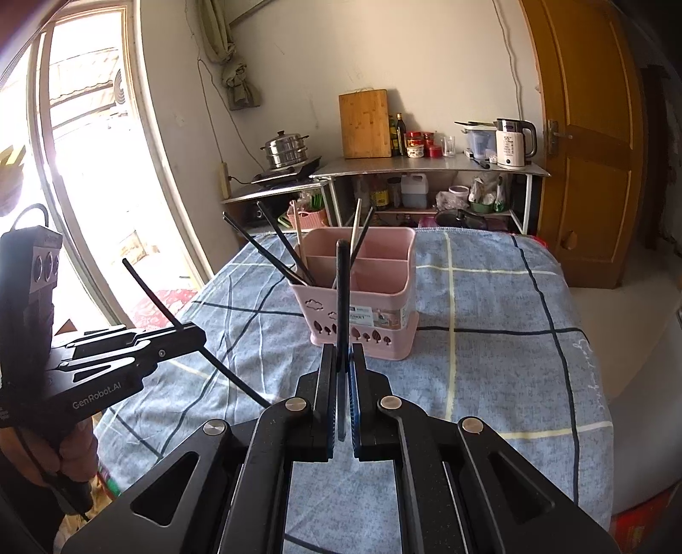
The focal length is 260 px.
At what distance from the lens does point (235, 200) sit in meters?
1.49

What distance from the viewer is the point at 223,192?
1.49 meters

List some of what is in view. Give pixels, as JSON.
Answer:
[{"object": "big window", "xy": [84, 171]}]

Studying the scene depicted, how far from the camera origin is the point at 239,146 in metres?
1.54

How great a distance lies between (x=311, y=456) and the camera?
66 mm

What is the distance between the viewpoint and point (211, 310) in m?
0.50

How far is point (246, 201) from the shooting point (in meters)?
1.63

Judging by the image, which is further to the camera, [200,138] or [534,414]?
[200,138]

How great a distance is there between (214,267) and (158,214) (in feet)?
1.72

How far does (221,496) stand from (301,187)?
1383 mm

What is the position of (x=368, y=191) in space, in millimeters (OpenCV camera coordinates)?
(184, -587, 1559)

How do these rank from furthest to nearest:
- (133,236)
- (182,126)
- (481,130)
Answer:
(133,236)
(182,126)
(481,130)

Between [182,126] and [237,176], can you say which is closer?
[182,126]

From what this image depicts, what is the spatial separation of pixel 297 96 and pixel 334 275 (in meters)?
1.68

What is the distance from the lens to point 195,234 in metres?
1.38

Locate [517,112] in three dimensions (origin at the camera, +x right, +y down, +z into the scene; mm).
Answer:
(1056, -1032, 1024)

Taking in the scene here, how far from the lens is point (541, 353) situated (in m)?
0.27

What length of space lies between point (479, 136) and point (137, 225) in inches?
167.61
